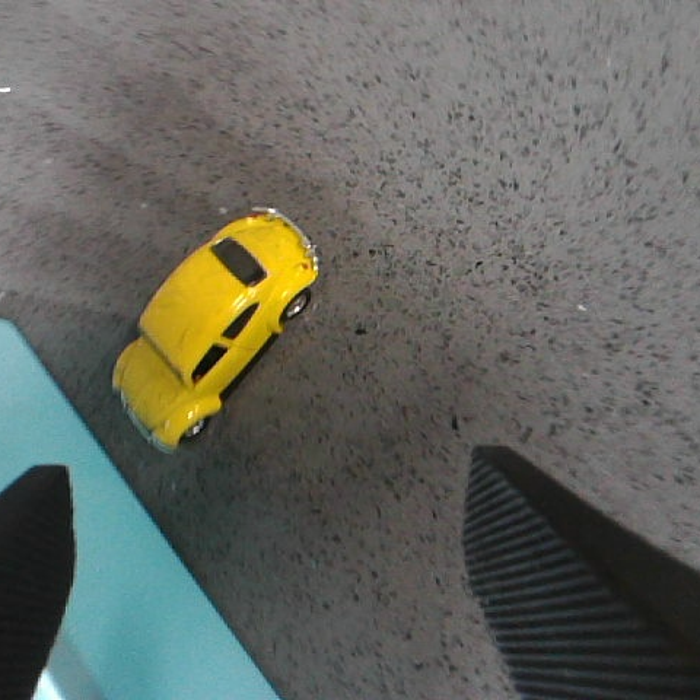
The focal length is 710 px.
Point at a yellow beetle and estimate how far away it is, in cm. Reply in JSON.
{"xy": [223, 305], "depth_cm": 27.6}
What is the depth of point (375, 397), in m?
0.283
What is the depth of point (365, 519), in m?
0.279
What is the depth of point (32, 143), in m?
0.383
